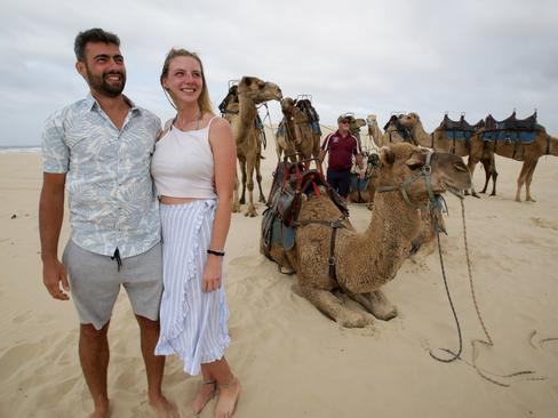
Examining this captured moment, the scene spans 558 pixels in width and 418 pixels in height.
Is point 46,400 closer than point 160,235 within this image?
No

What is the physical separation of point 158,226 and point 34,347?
7.67 ft

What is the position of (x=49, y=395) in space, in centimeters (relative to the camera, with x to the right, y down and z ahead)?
(-183, 149, 245)

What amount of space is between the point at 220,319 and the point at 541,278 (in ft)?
15.1

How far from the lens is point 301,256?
137 inches

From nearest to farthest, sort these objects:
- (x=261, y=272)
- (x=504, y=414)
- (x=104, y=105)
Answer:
1. (x=104, y=105)
2. (x=504, y=414)
3. (x=261, y=272)

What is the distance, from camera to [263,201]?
8858mm

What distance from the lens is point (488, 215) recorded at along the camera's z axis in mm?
7862

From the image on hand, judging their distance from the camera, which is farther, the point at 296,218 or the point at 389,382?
the point at 296,218

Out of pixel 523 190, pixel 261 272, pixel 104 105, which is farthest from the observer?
pixel 523 190

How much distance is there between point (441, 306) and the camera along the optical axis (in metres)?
3.67

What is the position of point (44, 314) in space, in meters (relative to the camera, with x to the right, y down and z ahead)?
(-2.75, 1.24, 3.58)

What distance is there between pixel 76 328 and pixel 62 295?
180cm

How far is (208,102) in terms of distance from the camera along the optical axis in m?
2.02

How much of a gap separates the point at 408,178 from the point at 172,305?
1.95m

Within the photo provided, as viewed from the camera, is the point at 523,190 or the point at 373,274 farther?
the point at 523,190

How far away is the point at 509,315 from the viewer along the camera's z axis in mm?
3523

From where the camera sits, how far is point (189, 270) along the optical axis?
1.87m

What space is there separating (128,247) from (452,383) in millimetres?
2676

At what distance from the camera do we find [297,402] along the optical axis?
7.85 feet

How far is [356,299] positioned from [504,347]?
1.40 meters

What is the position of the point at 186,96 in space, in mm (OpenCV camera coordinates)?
(-538, -656, 1807)

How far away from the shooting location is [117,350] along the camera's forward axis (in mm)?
2942
